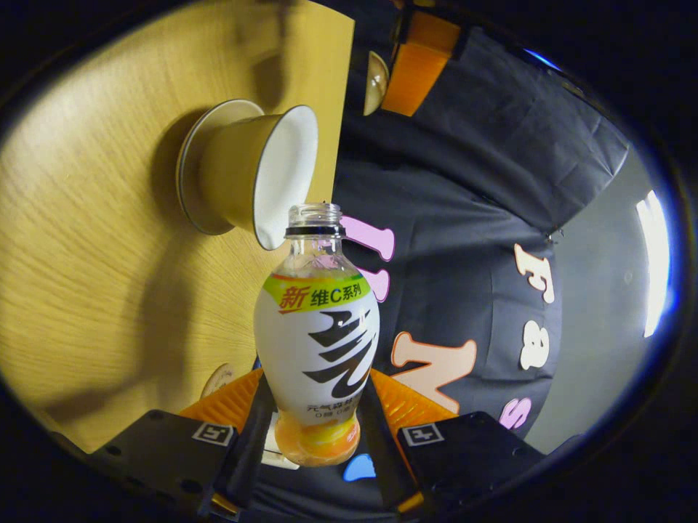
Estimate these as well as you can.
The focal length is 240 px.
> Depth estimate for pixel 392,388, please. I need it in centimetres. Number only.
11.8
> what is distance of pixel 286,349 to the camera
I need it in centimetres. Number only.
9.8
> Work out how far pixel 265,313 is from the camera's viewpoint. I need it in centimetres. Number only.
10.4
